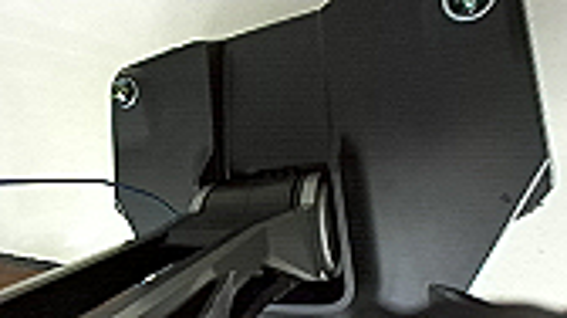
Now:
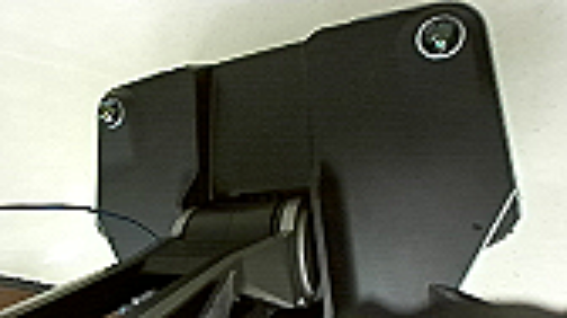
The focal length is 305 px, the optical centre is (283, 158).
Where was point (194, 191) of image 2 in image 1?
[210, 168]
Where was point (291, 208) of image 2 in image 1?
[312, 181]
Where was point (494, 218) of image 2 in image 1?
[524, 189]
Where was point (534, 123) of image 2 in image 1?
[564, 91]
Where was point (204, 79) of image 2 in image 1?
[216, 55]
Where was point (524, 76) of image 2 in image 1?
[554, 40]
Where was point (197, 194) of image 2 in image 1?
[214, 171]
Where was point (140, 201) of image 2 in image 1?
[157, 180]
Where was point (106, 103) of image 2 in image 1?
[119, 82]
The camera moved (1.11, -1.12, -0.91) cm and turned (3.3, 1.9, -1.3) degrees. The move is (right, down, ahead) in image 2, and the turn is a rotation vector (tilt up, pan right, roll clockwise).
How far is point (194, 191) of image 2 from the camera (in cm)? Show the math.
Same point in image 1: (210, 168)
Lens distortion: small
Without the rotation = (210, 168) rotated by (-3.3, -1.9, 1.3) degrees = (199, 184)
Shift in y = 184 - 191 = -7 px, too small to triangulate
Depth ≈ 48.2 cm
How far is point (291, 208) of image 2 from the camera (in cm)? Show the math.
Same point in image 1: (312, 181)
Lens distortion: small
Without the rotation = (312, 181) rotated by (-3.3, -1.9, 1.3) degrees = (301, 199)
Shift in x = 301 - 291 = 10 px
Pixels from centre = 301 - 283 = 18 px
Depth = (focal length * move right - pixels from centre * move ahead) / shift = (305 * 1.11 - 18 * (-0.91)) / 10 = (338.55 - (-16.38)) / 10 = 354.93 / 10 = 35.5 cm
